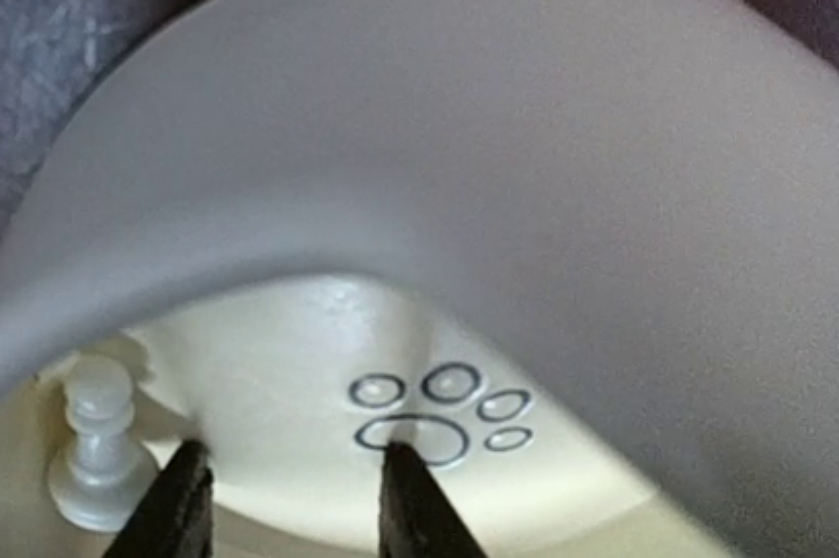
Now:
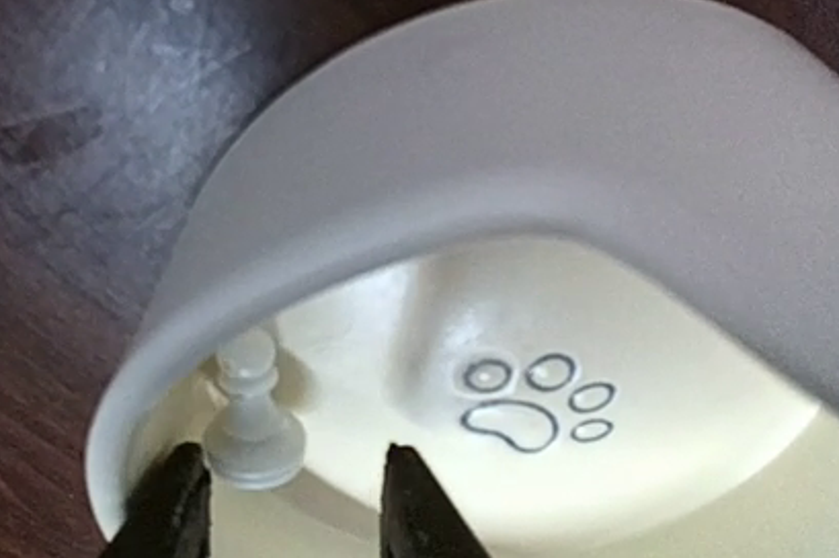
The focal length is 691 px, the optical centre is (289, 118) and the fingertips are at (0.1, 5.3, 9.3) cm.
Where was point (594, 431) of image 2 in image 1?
[511, 439]
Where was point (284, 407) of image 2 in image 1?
[137, 441]
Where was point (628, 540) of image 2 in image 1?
[569, 540]
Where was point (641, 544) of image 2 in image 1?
[585, 543]
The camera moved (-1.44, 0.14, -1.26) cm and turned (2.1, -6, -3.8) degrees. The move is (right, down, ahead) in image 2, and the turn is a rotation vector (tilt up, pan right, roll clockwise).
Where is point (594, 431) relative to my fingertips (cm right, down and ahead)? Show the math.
Same point in image 1: (511, 439)
Lens distortion: too large to triangulate
Estimated depth ≈ 9.7 cm
Right of the camera ≈ 5.0 cm
Down from the camera ≈ 5.1 cm
From the fingertips = (right, down, depth) - fingertips = (5.0, 5.1, 9.7) - (0.1, 5.3, 9.3) = (4.9, -0.2, 0.4) cm
Is that point where the fingertips would close? maybe
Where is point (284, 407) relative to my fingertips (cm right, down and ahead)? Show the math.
Same point in image 1: (137, 441)
Lens distortion: too large to triangulate
Estimated depth ≈ 10.1 cm
Right of the camera ≈ -0.1 cm
Down from the camera ≈ 4.5 cm
From the fingertips = (right, down, depth) - fingertips = (-0.1, 4.5, 10.1) - (0.1, 5.3, 9.3) = (-0.2, -0.8, 0.8) cm
Is that point where the fingertips would close? maybe
